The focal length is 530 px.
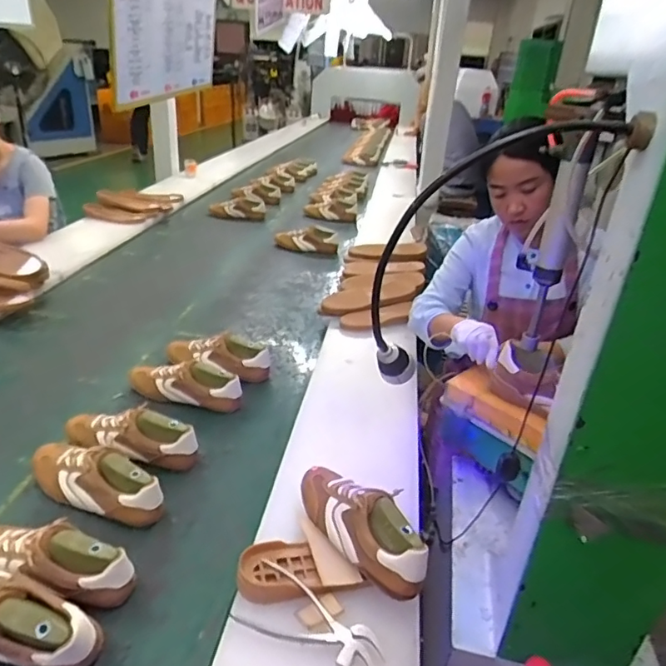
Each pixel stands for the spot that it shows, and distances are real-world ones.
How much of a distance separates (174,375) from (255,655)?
2.140 feet

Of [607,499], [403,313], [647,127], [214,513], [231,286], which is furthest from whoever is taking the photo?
[231,286]

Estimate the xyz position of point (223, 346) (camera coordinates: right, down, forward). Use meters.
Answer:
(-0.264, 0.033, 1.286)

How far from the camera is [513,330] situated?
48.46 inches

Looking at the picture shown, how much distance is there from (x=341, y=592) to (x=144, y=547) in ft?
1.09

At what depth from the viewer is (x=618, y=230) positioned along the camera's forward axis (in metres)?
0.52

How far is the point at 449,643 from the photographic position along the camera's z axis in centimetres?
79.9

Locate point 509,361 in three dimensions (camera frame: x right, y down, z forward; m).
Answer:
(0.338, 0.055, 1.016)

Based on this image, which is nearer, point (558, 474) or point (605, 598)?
point (558, 474)

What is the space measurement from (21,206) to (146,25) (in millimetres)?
1061

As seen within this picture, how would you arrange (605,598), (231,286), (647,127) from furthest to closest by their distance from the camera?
(231,286), (605,598), (647,127)

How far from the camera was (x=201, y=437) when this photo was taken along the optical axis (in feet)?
3.61

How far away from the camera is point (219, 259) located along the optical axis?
209.4 centimetres

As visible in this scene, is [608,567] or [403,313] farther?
[403,313]

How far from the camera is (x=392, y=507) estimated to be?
734 millimetres

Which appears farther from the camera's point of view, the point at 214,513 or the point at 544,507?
the point at 214,513

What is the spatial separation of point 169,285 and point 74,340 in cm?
44.0

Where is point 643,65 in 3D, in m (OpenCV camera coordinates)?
(0.329, -0.284, 0.563)

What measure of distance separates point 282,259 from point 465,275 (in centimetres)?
98.7

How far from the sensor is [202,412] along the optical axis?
117.9 cm

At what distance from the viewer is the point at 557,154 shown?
2.813 ft

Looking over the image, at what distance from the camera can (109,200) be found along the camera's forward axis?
8.004 feet

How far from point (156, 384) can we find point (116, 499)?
1.184ft
